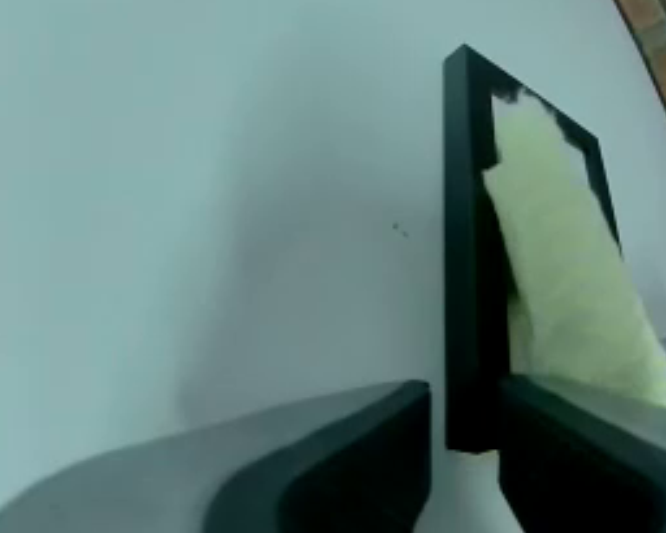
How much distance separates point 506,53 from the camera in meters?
0.175

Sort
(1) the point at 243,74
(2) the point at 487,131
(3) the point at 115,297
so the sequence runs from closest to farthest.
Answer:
(3) the point at 115,297, (1) the point at 243,74, (2) the point at 487,131

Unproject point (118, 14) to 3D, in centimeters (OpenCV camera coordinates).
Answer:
(-6.2, -6.3, 9.2)

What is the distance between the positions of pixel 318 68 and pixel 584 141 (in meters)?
0.152

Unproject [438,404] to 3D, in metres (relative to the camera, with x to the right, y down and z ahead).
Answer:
(0.032, 0.045, 0.124)

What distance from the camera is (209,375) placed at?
0.090 metres

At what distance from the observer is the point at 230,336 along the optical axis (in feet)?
0.307

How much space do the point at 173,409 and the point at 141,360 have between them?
0.039 ft

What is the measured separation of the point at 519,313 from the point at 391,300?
0.157 ft

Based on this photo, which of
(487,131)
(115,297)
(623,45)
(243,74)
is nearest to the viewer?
(115,297)

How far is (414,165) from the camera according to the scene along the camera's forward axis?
12.8 centimetres

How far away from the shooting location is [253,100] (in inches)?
4.20

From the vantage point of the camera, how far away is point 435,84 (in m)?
0.142

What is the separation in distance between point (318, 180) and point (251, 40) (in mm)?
48

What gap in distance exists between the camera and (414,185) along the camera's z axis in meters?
0.126

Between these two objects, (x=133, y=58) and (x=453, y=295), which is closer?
(x=133, y=58)

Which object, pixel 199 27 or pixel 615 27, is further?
pixel 615 27

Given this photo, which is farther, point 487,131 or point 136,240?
point 487,131

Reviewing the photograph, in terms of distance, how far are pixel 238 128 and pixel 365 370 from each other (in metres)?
0.072

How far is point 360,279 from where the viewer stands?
0.111 metres

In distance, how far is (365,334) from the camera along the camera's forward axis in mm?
108

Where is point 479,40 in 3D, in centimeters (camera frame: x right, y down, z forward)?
(6.8, -11.3, 16.6)

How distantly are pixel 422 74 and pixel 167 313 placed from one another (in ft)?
0.397
